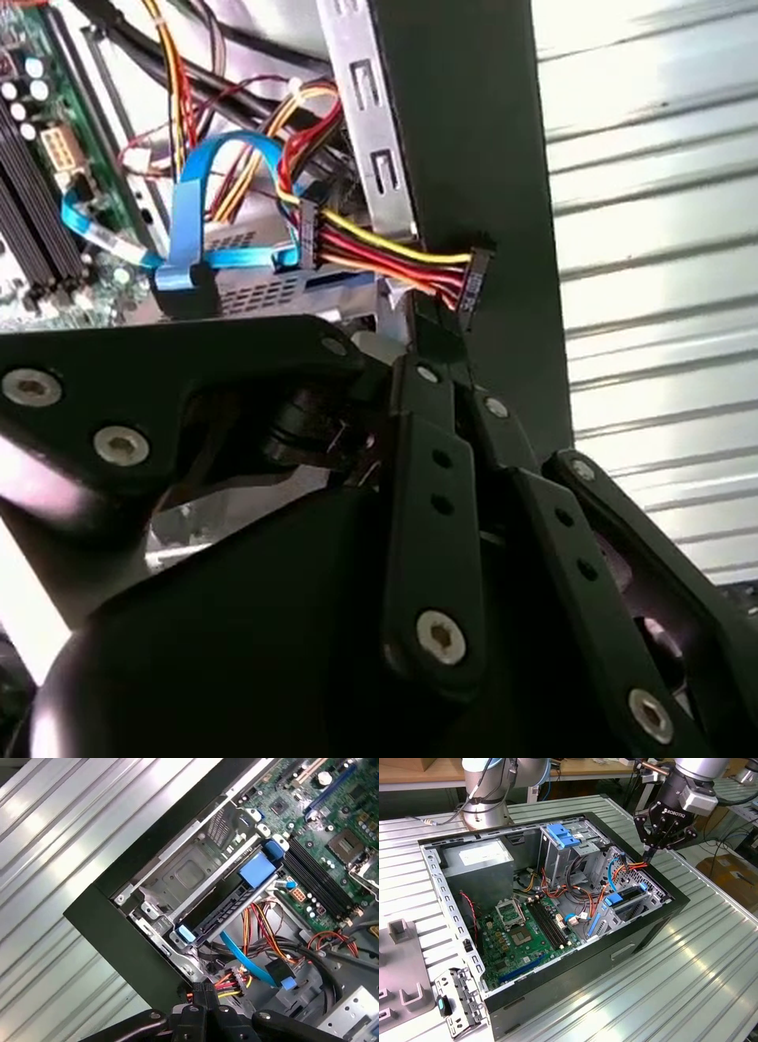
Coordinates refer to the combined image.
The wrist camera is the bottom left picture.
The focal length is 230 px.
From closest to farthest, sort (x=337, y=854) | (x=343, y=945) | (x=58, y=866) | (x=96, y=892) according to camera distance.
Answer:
(x=96, y=892), (x=343, y=945), (x=337, y=854), (x=58, y=866)

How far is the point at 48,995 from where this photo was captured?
0.364 m

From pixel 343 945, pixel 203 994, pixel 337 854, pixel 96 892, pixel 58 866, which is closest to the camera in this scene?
pixel 203 994

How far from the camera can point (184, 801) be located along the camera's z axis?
18.8 centimetres

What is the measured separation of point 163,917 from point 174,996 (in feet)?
0.218

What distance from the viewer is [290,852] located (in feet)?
1.124

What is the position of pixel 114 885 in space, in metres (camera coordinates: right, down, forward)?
(-0.060, -0.014, 0.188)

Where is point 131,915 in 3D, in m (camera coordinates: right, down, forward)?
(-0.048, 0.010, 0.195)

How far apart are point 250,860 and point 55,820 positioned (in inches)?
12.69

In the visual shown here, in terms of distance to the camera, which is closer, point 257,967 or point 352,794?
point 257,967

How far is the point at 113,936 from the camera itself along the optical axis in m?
0.189

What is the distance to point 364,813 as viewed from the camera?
0.340 m

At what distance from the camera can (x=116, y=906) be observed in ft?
0.630

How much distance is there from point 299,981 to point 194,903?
19.4cm

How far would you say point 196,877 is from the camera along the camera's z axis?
36.1cm

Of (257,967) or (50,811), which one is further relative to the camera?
(50,811)

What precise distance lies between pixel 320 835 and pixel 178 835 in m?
0.260

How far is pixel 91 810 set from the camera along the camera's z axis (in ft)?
1.197

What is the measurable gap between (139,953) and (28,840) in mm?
309

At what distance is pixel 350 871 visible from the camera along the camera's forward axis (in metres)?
0.342

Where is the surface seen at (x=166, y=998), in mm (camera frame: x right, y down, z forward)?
(-19, 77, 189)

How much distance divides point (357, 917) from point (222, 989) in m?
0.289

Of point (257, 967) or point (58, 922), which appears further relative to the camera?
point (58, 922)
